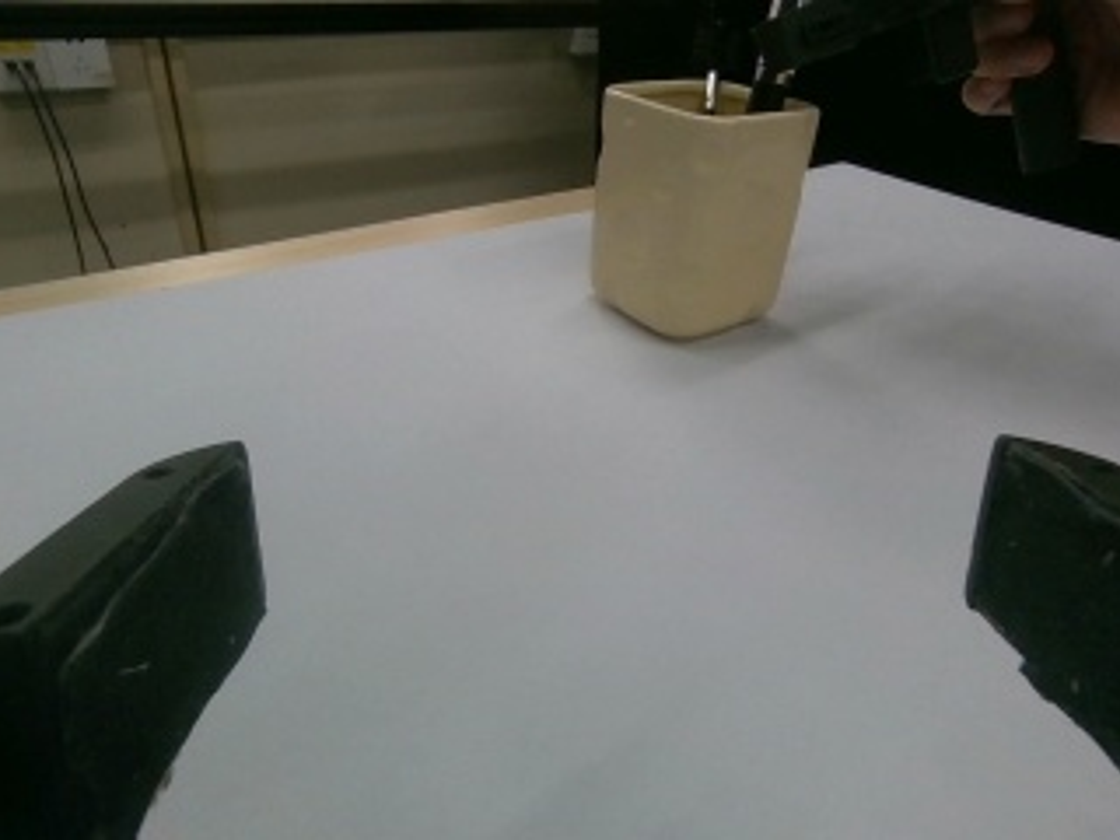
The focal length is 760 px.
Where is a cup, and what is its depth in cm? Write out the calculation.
Position in the image: (701, 173)
Edge pixels: (690, 336), (710, 116)
Size in the image = sqrt((710 - 690)^2 + (336 - 116)^2) = 221 px
Actual size: about 10.2 cm
Distance from the camera = focal length * actual size / size in the image = 760 * 10.2 / 221 = 35.1 cm
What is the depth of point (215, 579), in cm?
7.9
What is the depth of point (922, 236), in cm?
54.1
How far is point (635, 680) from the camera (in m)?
0.21
